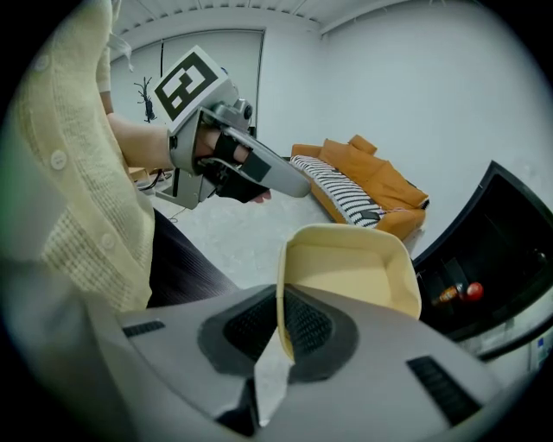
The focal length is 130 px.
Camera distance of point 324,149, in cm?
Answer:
166.5 cm.
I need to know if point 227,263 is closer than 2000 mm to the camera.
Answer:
Yes.
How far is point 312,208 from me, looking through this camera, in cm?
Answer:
146.9 cm.
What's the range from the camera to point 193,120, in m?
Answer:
0.078 m.
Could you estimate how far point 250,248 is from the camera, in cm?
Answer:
100.8 cm.
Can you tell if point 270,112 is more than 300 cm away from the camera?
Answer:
No.
